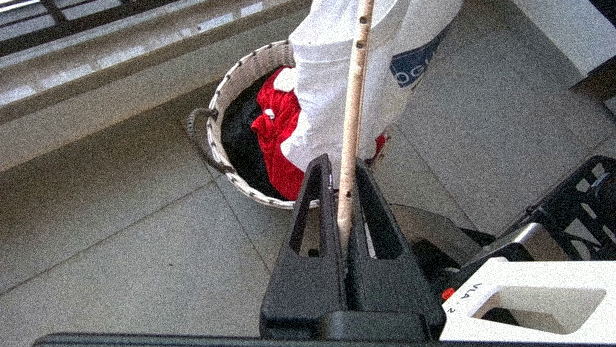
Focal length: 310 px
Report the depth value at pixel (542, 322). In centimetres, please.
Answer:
34.6cm.
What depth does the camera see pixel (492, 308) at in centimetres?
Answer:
39.1cm.
